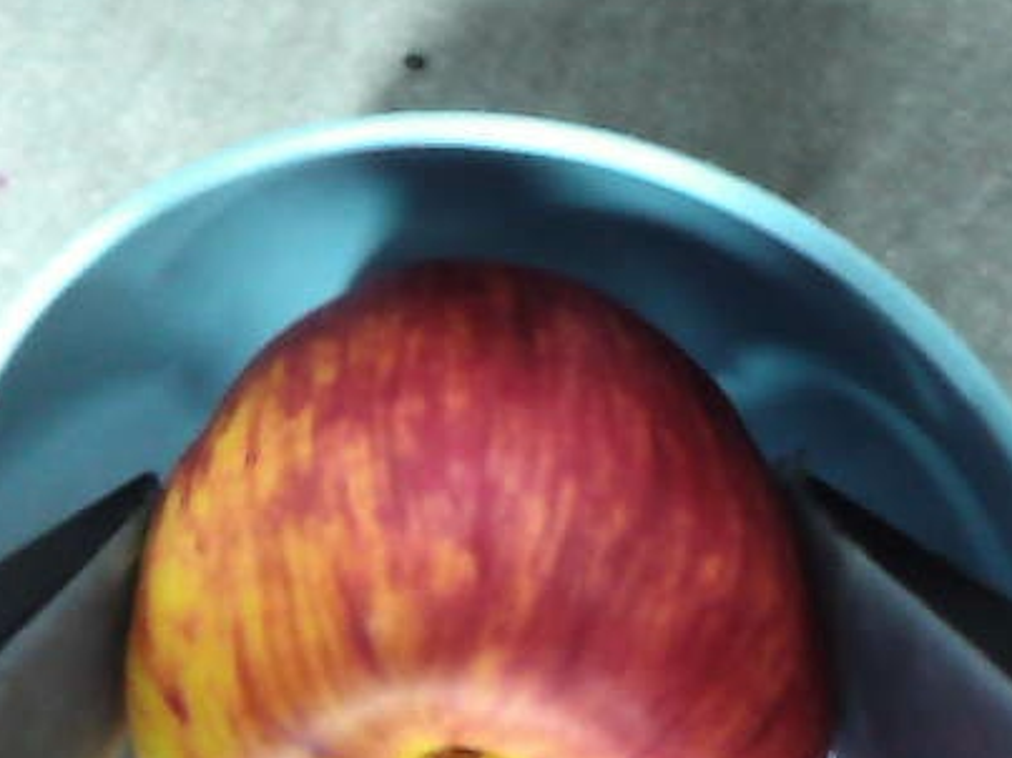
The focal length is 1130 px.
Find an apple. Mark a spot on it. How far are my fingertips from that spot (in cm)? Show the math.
Where the fingertips would meet: at (483, 503), depth ≈ 13.4 cm
Apple: at (473, 545), depth ≈ 9.5 cm
Forward = object depth − fingertip depth = 9.5 − 13.4 = -3.9 cm
Right of the fingertips ≈ -0.1 cm
Down from the fingertips ≈ -0.4 cm
Total distance = √(forward² + right² + down²) = √((-3.9)² + (-0.1)² + (-0.4)²) = 3.9 cm
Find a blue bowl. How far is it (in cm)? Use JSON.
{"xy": [109, 362], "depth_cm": 13.2}
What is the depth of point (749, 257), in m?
0.135
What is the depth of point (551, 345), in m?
0.107
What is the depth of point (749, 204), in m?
0.099
